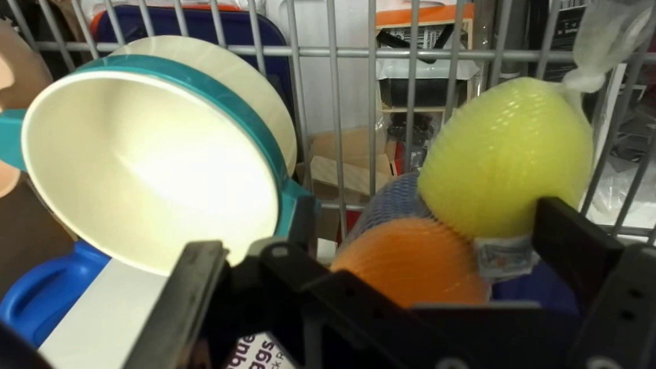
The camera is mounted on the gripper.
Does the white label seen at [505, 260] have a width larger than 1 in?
no
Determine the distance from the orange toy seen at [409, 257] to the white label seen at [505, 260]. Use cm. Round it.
It comes to 4 cm.
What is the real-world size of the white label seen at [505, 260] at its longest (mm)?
Best guess, 22 mm.
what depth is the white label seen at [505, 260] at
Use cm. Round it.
Approximately 16 cm.
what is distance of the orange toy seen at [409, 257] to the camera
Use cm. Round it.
15 cm from the camera.
